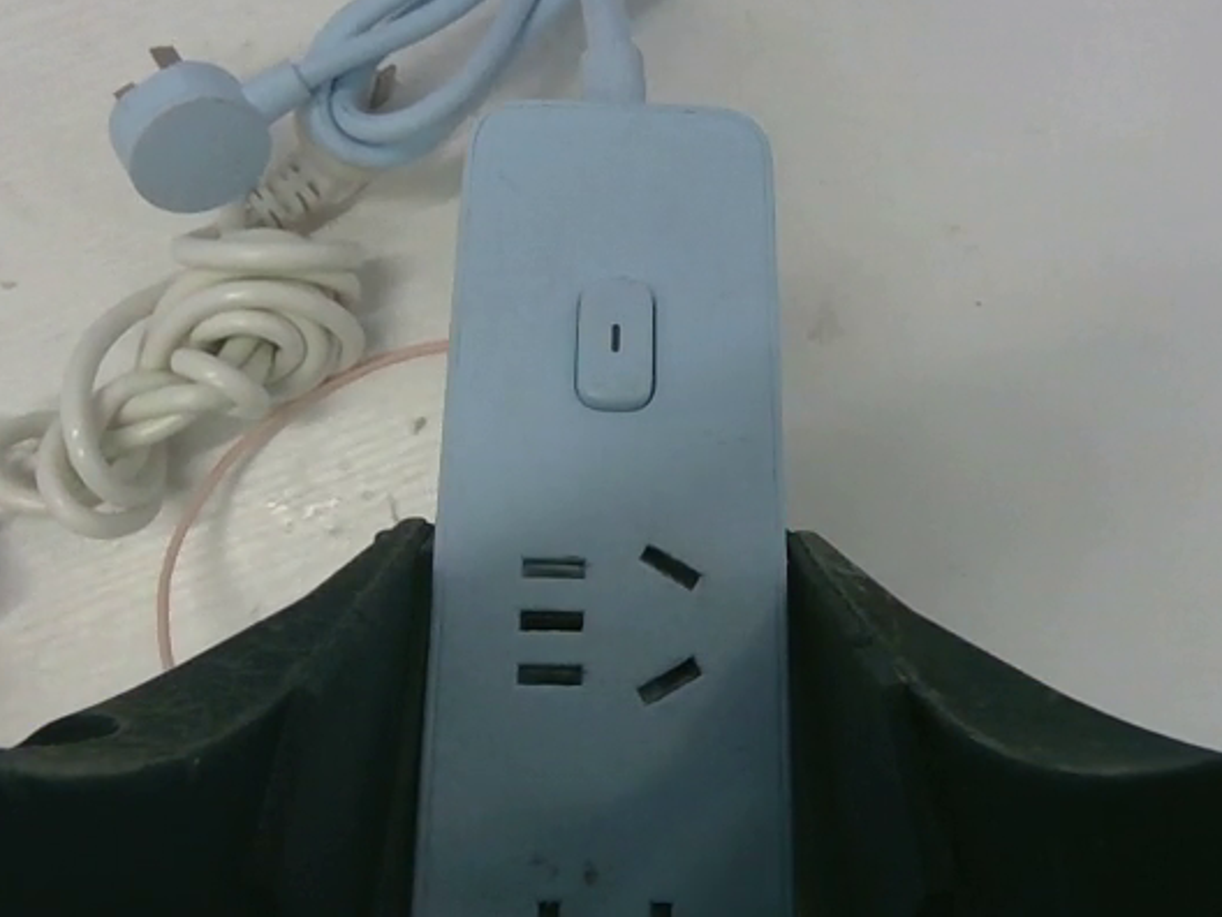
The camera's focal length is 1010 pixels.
Placing a thin print of this photo face down on a lightbox and looking down through the paper, which side would the pale blue round plug appear on: right or left?
Answer:
Right.
Which sideways nudge to the pale blue round plug is the risky one with the pale blue power strip nearby, right or left from the camera's view?
Answer:
Right.
Would a line sliding down from the top of the photo reach the pale blue round plug before the pale blue power strip?
Answer:
Yes.
Suppose a leash fixed at the camera lets a toy go as far as the pale blue round plug at most. Could the toy get to the pale blue power strip?
Answer:
Yes.
